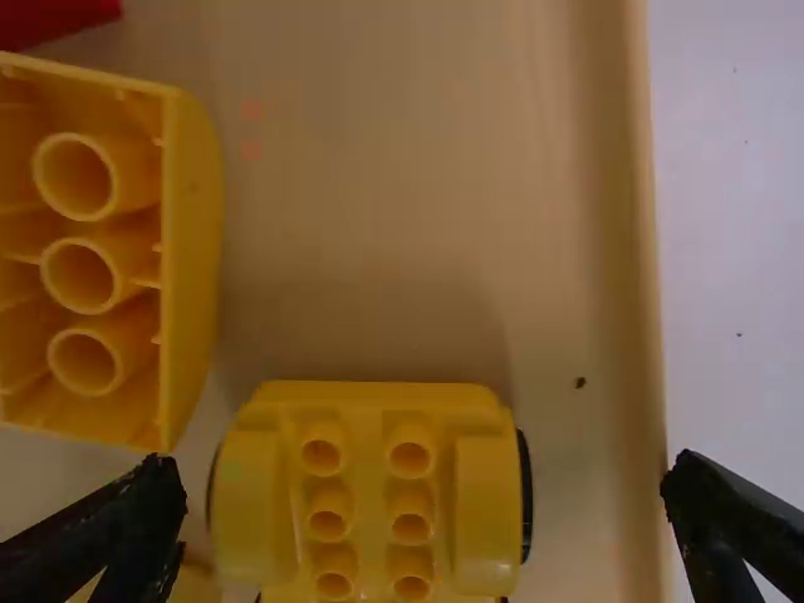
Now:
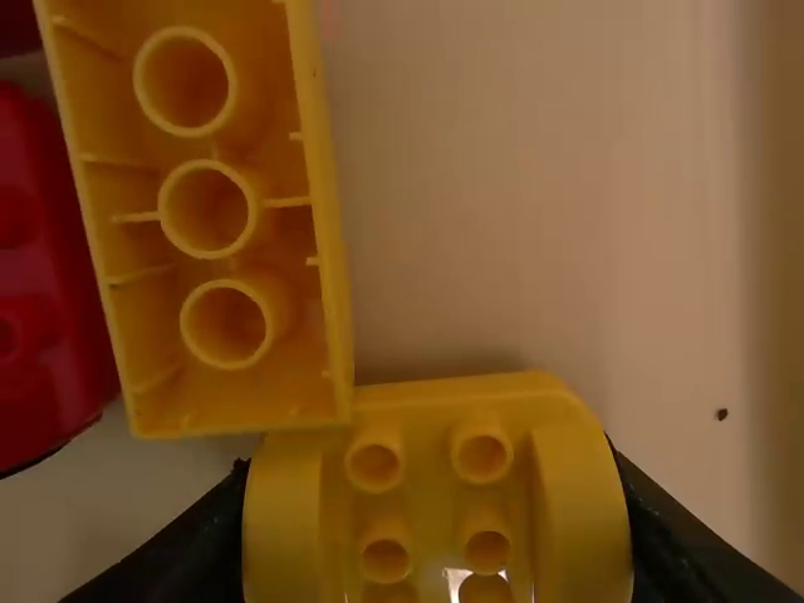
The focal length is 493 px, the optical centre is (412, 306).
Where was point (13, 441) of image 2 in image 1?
out of view
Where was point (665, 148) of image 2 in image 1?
[514, 138]
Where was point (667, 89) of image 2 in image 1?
[512, 82]
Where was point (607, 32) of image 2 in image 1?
[449, 29]
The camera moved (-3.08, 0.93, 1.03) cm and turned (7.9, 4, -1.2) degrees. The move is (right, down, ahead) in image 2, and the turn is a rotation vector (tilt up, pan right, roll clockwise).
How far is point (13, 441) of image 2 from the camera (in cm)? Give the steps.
Match in image 1: out of view, so can't triangulate
Estimated depth: about 7.0 cm
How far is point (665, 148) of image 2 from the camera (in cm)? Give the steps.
Match in image 1: (514, 138)
Lens distortion: small
With the camera's turn undone = (514, 138) rotated by (-7.9, -4, 1.2) degrees = (478, 214)
Shift in x = 478 - 665 = -187 px
Pixels from centre = 478 - 412 = 66 px
Depth = (focal length * move right - pixels from centre * move ahead) / shift = (493 * (-3.08) - 66 * 1.03) / (-187) = (-1518.44 - 67.98) / (-187) = -1586.42 / (-187) = 8.5 cm
